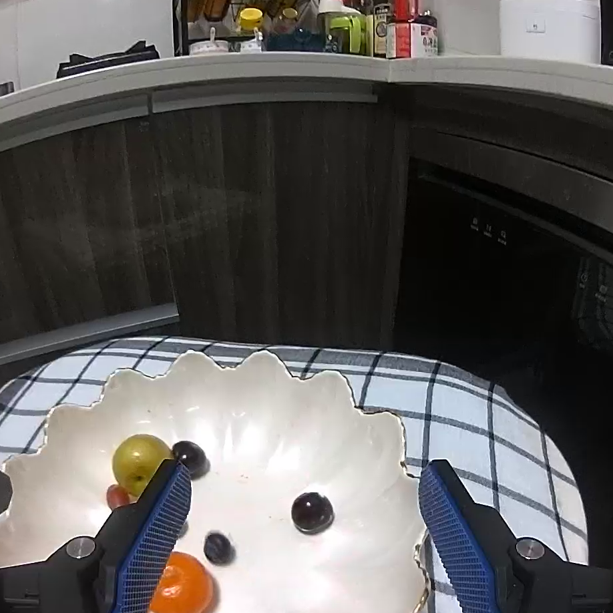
Prompt: With pixel x growing to the right, is the x of the yellow-green fruit at (137, 459) minus the x of the dark blueberry at (311, 510) negative or positive?
A. positive
B. negative
Response: B.

Prompt: Which is horizontally closer to the right edge of the image, the dark blueberry at (311, 510) or the yellow-green fruit at (137, 459)?
A. the dark blueberry
B. the yellow-green fruit
Response: A.

